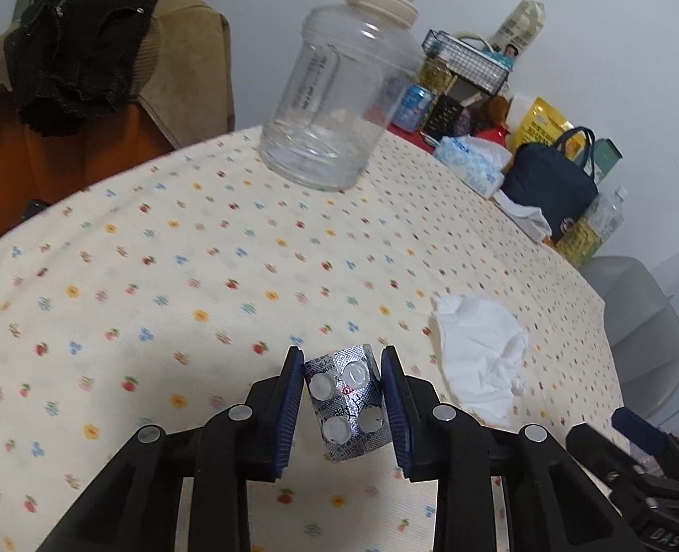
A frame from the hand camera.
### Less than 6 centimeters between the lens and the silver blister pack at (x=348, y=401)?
Nope.

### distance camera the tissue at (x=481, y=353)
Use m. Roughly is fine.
Roughly 0.21 meters.

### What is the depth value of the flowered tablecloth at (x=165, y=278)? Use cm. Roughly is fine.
About 16 centimeters.

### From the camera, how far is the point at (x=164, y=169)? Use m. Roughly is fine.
Close to 0.22 meters.

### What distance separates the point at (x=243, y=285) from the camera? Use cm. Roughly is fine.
Estimated at 18 centimeters.

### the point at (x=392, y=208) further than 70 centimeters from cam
Nope.

